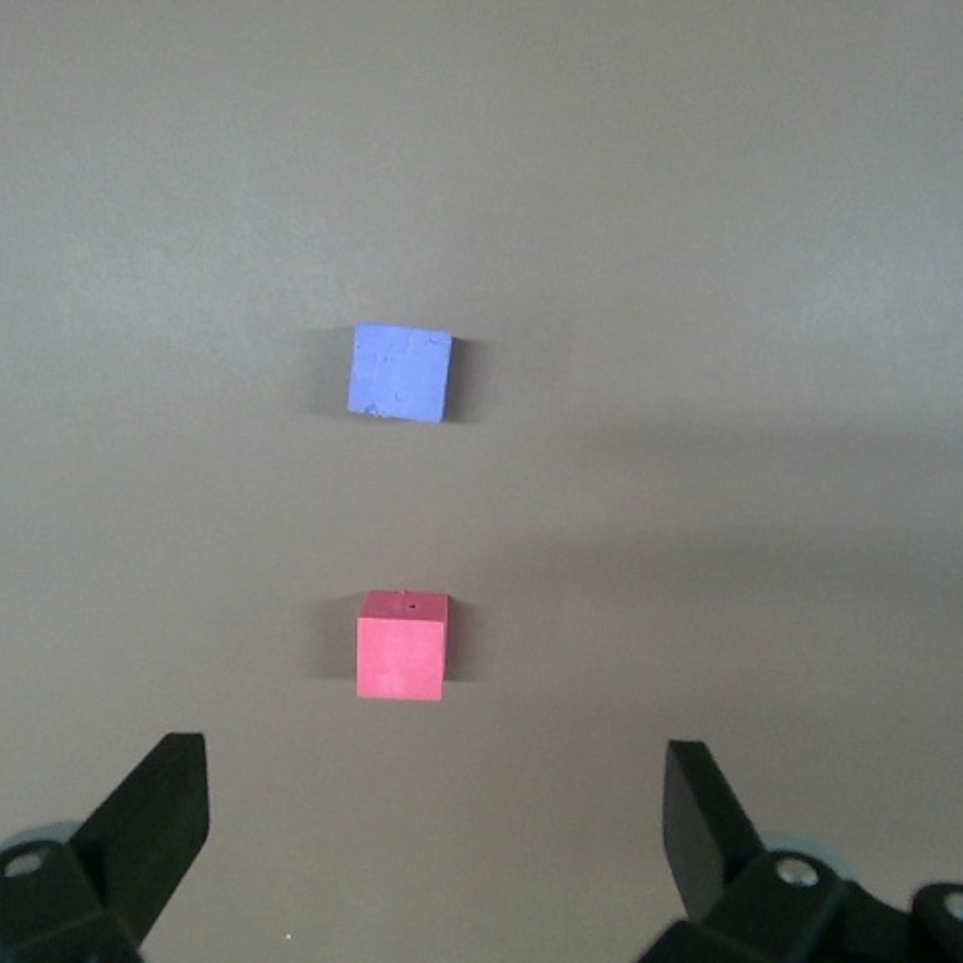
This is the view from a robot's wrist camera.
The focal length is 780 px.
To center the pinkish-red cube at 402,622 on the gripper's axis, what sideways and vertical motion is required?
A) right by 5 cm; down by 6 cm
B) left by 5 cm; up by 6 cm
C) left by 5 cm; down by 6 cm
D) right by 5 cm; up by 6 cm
C
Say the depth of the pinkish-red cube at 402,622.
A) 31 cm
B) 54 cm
B
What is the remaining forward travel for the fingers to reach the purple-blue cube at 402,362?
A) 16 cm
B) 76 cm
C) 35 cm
C
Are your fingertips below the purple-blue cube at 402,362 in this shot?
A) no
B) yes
B
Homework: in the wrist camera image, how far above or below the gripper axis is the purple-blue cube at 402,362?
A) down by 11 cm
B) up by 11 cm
B
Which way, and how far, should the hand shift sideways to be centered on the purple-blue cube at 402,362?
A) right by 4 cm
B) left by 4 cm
B
